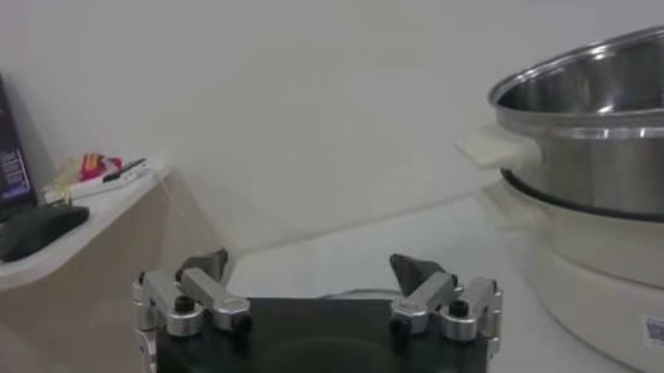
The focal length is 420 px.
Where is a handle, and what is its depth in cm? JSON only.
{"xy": [496, 148], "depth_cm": 33.1}
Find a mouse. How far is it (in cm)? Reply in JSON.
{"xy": [34, 226], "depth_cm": 46.2}
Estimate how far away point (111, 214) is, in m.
0.54
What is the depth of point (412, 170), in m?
0.69
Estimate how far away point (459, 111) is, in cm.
65.2
